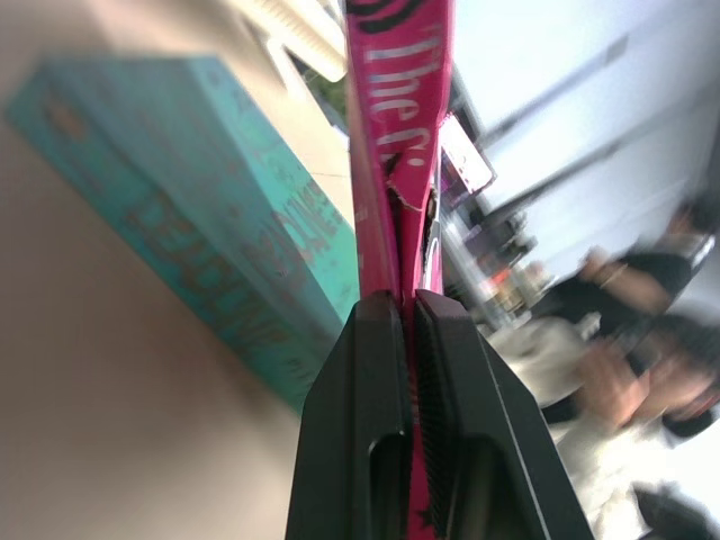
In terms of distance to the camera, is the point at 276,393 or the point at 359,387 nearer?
the point at 359,387

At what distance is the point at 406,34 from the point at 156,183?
12.5 centimetres

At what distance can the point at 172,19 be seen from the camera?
38.1 cm

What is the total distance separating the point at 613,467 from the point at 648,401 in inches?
6.73

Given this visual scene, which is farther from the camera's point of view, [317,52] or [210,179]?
[317,52]

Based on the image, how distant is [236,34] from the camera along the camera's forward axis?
506 millimetres

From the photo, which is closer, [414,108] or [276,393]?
[414,108]

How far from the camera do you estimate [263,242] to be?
0.19 meters

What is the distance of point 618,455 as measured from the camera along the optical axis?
84.8cm

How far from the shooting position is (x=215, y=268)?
19.0 cm

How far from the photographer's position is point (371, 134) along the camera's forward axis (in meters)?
0.10

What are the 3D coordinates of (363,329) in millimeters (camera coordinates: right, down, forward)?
(1, 10, 76)

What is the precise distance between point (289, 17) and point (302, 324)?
25.4cm

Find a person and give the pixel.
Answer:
(641, 338)

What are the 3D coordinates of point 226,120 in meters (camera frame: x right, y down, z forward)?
(-0.065, -0.073, 0.213)

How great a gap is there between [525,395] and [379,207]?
45mm

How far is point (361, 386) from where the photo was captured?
6.5 cm

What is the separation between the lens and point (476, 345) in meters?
0.07
